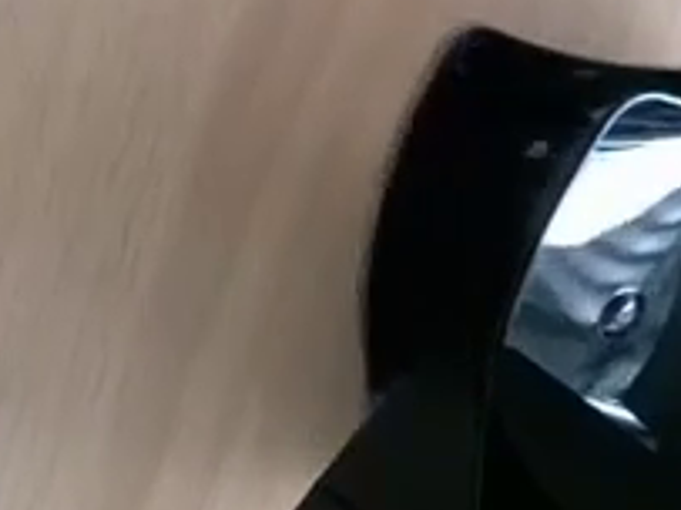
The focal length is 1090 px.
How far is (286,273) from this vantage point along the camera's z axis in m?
0.152

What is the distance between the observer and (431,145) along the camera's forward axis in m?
0.144

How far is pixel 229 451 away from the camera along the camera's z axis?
15.7 centimetres

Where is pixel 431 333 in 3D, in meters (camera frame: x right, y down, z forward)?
(0.011, 0.010, 0.135)

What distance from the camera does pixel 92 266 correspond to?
0.469ft

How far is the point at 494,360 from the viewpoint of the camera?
4.11 inches

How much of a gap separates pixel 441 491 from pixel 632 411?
75 millimetres

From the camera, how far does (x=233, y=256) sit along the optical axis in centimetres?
14.9

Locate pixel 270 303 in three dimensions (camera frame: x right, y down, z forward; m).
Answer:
(-0.010, 0.007, 0.152)

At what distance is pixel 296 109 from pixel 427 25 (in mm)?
22

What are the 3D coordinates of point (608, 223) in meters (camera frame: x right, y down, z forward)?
(0.034, -0.004, 0.135)

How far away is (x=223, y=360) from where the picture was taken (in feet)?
0.500

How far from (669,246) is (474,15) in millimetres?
42

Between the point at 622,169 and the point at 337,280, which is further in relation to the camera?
the point at 337,280

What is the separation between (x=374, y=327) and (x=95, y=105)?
0.160 feet

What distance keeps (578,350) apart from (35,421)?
7.2 centimetres

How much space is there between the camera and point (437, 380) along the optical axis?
0.315 feet

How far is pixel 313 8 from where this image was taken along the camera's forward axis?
0.468 ft
